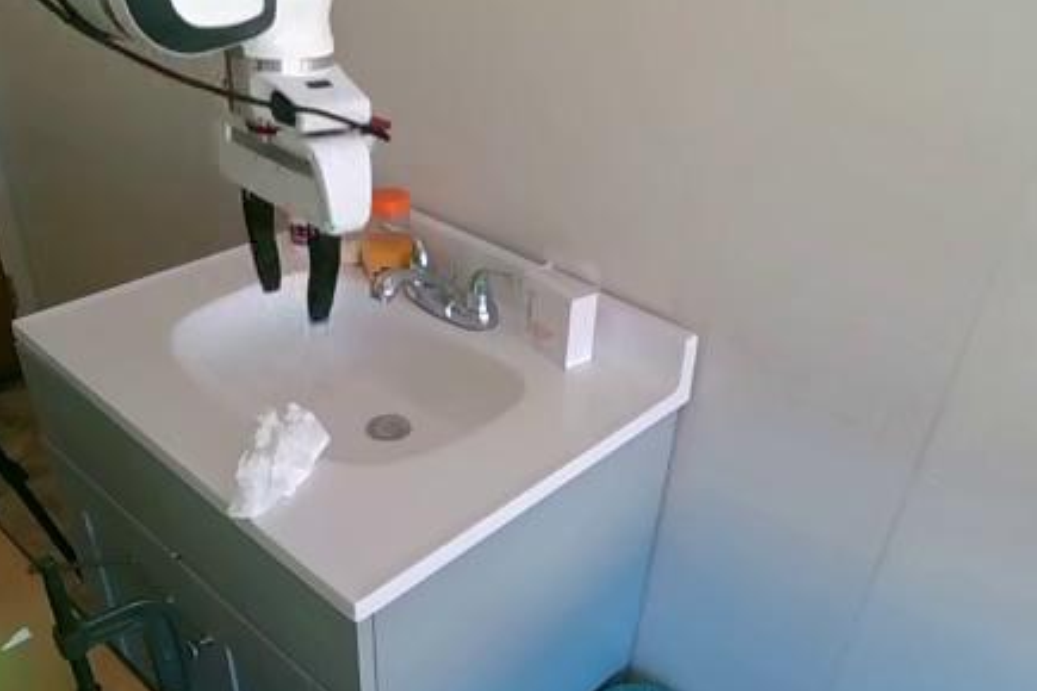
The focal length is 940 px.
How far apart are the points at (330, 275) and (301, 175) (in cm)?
9.5
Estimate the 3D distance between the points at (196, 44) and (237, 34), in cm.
3.1
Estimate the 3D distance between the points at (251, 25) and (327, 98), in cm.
7.4
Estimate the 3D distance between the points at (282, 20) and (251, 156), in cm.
13.6
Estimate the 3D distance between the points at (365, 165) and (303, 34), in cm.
10.8
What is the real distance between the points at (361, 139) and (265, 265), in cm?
19.5
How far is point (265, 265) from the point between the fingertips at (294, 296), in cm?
4.4
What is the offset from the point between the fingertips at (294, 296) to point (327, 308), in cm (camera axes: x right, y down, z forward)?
3.6, 1.5, -2.9
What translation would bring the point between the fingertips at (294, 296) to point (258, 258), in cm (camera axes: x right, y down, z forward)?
-3.5, -3.7, 0.7
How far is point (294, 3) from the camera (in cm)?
71.3
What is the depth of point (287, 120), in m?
0.729
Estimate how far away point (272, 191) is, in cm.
80.9
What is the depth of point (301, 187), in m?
0.770
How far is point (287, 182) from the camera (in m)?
0.785
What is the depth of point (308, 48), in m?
0.734
